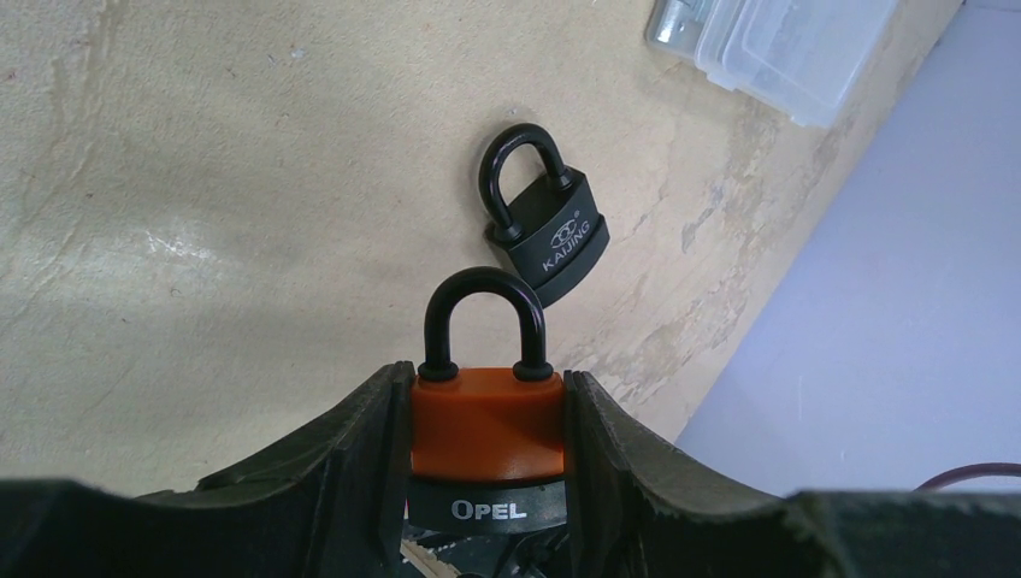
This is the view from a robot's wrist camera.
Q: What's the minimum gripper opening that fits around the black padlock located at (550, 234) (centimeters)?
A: The physical width of the black padlock located at (550, 234) comes out to 5.3 centimeters.
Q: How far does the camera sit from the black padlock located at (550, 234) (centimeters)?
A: Looking through the camera, the black padlock located at (550, 234) is about 23.2 centimeters away.
